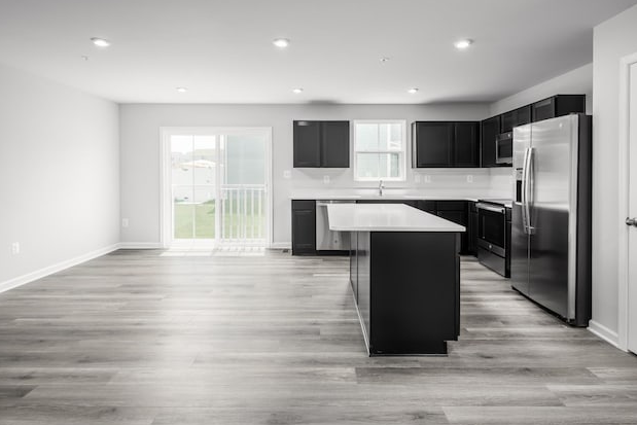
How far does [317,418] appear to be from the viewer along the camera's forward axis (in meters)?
2.07

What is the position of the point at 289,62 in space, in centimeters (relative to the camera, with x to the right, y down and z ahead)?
(-29, -153, 462)

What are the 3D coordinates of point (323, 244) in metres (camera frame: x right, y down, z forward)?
(0.08, 0.47, 6.67)

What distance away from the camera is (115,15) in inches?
130

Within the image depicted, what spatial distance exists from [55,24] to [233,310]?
2.65 meters

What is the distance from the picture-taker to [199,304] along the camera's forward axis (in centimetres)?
406

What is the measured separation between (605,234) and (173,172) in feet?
20.1

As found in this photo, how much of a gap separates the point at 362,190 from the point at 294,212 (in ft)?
4.03

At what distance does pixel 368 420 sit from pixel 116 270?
4.45 m

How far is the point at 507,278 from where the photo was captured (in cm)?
508

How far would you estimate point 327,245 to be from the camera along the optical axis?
21.9ft

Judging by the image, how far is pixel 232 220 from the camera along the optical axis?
7418 millimetres

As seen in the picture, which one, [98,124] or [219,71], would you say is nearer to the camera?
[219,71]

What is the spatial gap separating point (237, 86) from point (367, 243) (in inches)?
144

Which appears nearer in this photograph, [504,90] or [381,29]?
[381,29]

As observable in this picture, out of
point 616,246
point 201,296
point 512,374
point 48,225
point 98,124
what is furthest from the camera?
point 98,124

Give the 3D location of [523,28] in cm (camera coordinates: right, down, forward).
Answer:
(162, -146, 358)

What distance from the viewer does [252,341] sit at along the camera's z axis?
3.11m

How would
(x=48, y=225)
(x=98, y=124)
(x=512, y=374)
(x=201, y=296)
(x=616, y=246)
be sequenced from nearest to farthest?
(x=512, y=374) → (x=616, y=246) → (x=201, y=296) → (x=48, y=225) → (x=98, y=124)

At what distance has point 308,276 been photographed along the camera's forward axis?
5247mm

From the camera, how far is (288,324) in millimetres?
3477

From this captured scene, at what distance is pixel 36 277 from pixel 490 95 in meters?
6.23

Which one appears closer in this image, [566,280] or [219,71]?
[566,280]
